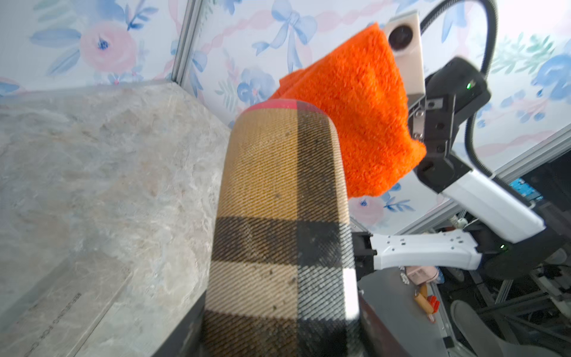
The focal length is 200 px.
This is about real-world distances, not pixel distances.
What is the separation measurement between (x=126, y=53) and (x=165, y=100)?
0.134 meters

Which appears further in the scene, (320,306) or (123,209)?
(123,209)

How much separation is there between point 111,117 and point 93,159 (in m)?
0.140

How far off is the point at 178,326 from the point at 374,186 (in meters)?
0.149

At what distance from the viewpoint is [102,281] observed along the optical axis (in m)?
0.268

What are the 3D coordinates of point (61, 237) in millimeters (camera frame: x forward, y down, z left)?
(298, 77, 329)

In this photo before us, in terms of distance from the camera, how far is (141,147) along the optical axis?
1.545 ft

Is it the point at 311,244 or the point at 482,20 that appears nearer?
the point at 311,244

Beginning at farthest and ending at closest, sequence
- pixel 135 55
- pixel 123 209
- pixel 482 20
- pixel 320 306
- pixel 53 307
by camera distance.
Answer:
pixel 135 55
pixel 482 20
pixel 123 209
pixel 53 307
pixel 320 306

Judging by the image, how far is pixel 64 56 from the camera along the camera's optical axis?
17.21 inches

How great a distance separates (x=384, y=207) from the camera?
0.768 metres

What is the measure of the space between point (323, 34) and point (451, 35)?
315mm

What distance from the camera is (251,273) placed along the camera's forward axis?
0.073 meters

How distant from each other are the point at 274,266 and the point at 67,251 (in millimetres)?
386

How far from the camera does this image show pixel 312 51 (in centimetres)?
60.7

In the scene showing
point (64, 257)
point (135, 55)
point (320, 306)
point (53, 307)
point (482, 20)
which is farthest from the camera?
point (135, 55)

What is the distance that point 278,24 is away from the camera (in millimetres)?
603

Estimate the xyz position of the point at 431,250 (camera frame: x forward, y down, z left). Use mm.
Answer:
(405, 130, -306)

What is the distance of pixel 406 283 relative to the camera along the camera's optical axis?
724 millimetres

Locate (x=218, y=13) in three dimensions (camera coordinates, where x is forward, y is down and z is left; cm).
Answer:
(63.8, -50.2, 20.0)

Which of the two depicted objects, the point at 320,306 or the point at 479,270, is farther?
the point at 479,270

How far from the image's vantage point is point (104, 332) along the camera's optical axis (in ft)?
0.866

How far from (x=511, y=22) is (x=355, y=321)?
0.730 m
